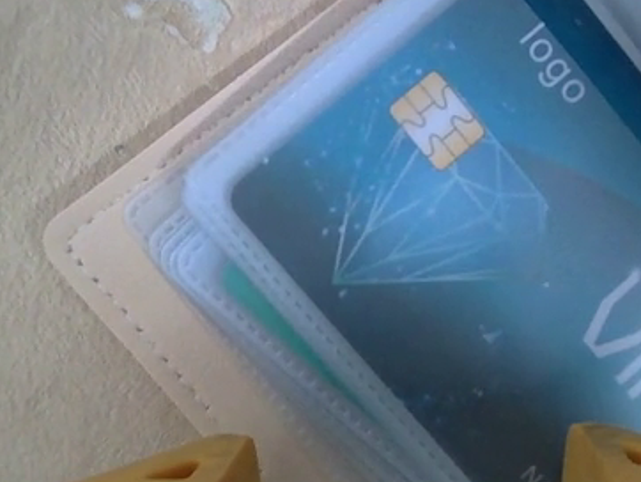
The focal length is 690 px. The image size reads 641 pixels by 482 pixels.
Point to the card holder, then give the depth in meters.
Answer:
(108,266), 0.107 meters

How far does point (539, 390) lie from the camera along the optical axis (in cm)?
9.8

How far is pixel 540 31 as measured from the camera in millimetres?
95

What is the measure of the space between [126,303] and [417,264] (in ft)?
0.144

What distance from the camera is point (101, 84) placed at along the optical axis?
0.106 m

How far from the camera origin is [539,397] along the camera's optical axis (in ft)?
0.322

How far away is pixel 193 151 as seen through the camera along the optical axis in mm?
105

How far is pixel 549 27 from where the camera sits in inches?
3.72

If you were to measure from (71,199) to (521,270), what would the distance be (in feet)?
0.220

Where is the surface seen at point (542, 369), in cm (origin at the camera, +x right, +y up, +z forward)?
(3.2, -1.9, 9.8)

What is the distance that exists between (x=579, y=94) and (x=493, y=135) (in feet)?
0.046

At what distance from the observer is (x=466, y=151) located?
96 mm

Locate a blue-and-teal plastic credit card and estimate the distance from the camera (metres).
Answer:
(549,266), 0.096 metres

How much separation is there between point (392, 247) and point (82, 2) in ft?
0.192

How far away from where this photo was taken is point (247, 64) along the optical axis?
10.4 centimetres

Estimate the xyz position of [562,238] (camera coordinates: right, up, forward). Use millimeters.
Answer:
(35, 0, 96)
